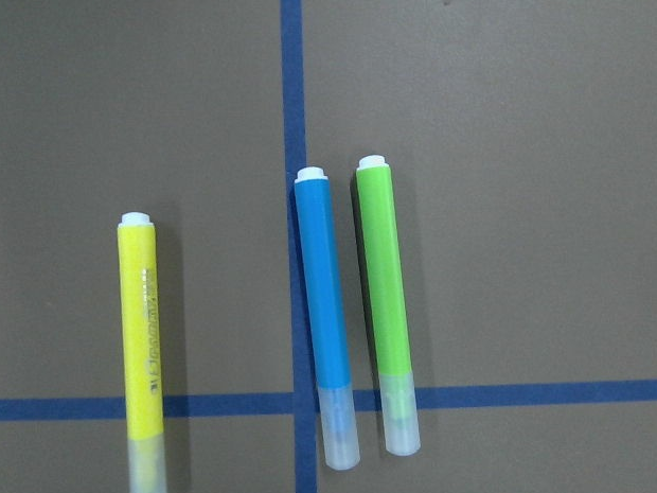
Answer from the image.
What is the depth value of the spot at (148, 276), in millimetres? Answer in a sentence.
The image puts the spot at (148, 276) at a depth of 214mm.
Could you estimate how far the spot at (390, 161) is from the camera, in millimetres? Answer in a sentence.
From the viewpoint of this photo, the spot at (390, 161) is 229mm away.
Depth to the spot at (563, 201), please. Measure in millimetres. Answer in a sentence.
The depth of the spot at (563, 201) is 230mm.
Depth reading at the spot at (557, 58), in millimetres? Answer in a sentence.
The camera sees the spot at (557, 58) at a depth of 231mm.
